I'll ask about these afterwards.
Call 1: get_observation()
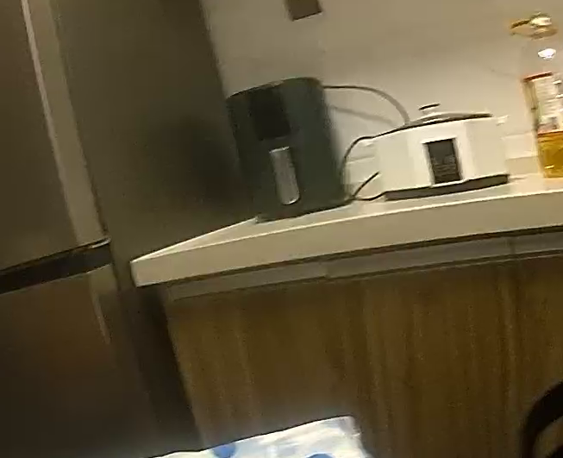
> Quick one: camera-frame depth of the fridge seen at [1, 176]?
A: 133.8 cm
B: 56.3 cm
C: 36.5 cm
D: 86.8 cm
D: 86.8 cm
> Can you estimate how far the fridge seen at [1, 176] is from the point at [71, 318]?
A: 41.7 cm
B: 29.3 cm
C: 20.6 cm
B: 29.3 cm
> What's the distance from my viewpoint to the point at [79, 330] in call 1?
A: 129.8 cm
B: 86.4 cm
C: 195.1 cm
B: 86.4 cm
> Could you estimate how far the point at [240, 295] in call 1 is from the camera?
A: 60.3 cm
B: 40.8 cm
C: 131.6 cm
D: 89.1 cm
D: 89.1 cm
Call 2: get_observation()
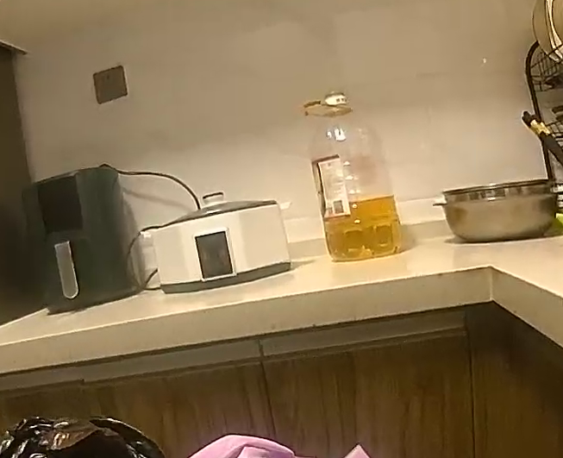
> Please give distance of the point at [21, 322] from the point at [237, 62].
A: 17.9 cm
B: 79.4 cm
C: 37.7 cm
B: 79.4 cm
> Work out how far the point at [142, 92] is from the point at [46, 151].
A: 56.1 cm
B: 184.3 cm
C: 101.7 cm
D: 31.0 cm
D: 31.0 cm
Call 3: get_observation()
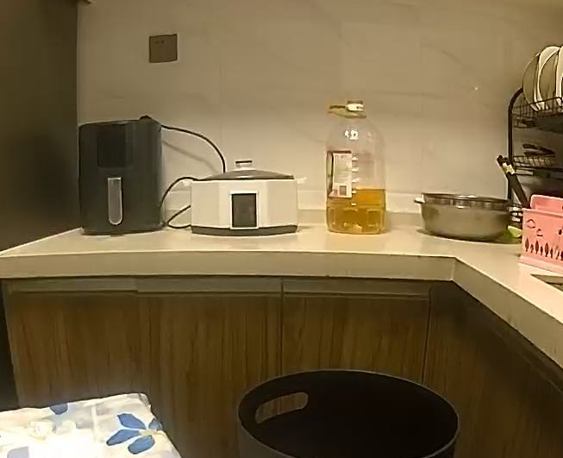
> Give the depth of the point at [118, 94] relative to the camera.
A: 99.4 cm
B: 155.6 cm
B: 155.6 cm
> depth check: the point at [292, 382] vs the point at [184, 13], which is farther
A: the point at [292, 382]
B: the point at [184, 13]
B: the point at [184, 13]
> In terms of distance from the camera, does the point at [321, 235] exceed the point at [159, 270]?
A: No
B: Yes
B: Yes
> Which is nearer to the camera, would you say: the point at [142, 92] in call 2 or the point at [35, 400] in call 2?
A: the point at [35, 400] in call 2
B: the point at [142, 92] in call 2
A: the point at [35, 400] in call 2
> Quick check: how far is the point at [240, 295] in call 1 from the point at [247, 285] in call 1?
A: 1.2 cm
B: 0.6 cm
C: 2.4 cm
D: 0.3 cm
C: 2.4 cm
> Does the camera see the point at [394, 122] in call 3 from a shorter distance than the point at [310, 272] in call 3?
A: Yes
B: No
B: No
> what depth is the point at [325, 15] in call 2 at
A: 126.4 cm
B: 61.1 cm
A: 126.4 cm
